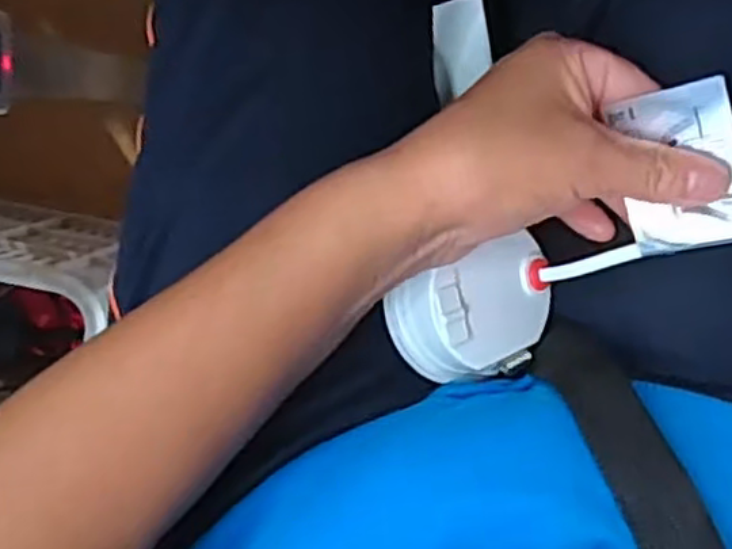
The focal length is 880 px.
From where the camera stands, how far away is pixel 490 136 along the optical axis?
0.271 metres

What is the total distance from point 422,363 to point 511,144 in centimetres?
10.5

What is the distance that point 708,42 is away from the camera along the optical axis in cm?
31.8

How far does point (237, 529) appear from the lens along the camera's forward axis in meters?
0.309

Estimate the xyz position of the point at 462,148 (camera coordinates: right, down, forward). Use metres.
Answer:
(0.031, -0.039, 0.272)

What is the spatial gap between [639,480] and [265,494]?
12.8cm

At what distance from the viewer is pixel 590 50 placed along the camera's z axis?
0.960ft

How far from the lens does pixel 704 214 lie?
0.987 feet

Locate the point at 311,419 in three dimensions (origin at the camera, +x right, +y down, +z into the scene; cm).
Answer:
(-1.9, 5.3, 31.9)

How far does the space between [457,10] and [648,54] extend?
8.6 centimetres

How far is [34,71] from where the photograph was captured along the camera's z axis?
0.859 meters

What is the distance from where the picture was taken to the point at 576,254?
34.2 centimetres

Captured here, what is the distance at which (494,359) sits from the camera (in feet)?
1.112

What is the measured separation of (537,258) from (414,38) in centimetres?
11.3

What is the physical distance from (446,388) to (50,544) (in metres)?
0.153

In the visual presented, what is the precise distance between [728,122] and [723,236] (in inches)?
1.56

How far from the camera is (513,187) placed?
0.273 meters

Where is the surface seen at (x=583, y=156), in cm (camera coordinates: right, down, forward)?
(7.0, -3.8, 27.7)
